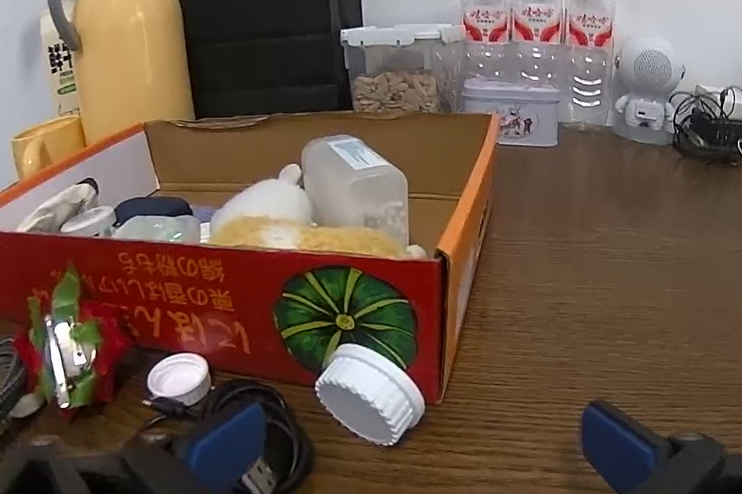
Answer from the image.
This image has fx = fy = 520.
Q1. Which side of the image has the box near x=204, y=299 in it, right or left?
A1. left

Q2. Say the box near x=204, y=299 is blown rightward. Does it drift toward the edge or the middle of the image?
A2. the middle

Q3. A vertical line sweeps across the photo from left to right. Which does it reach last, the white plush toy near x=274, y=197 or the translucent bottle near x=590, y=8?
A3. the translucent bottle

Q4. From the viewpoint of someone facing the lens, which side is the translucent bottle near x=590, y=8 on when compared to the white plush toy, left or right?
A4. left

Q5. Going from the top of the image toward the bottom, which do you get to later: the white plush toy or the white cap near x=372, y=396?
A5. the white cap

